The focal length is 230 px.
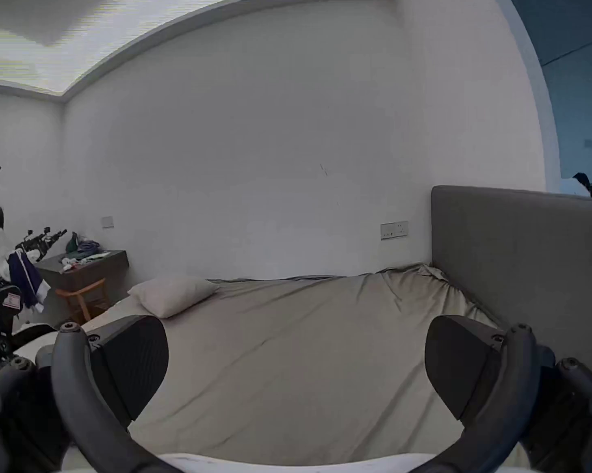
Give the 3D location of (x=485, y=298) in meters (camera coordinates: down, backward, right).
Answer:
(0.283, -0.739, 0.785)

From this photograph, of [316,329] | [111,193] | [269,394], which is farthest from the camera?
[111,193]

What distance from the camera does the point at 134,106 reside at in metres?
1.300

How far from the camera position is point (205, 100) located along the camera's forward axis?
4.105ft

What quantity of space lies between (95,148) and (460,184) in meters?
2.705

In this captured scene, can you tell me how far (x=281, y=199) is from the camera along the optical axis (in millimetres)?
1354

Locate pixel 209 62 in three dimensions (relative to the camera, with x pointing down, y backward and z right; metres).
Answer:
(-1.150, -1.181, -0.591)

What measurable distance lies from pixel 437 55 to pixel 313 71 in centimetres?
74.3

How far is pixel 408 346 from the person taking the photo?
700mm

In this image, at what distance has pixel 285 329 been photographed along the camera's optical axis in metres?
0.935

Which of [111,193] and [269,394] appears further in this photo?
[111,193]

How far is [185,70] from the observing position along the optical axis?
1207 mm

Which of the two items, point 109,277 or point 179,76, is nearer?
point 179,76

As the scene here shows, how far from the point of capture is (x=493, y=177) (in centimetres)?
71.3

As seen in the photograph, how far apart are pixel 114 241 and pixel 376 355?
204.9cm

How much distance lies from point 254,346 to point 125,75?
2.177 meters

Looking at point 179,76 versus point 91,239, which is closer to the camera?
point 179,76

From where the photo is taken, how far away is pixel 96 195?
4.968 feet

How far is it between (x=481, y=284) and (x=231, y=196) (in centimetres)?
141.5

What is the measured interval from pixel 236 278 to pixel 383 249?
968 millimetres

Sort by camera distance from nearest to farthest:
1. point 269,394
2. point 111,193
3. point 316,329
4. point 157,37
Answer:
1. point 269,394
2. point 316,329
3. point 157,37
4. point 111,193

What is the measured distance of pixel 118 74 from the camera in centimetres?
124.3

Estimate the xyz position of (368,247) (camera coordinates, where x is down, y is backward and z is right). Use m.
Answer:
(0.075, -1.370, 0.443)
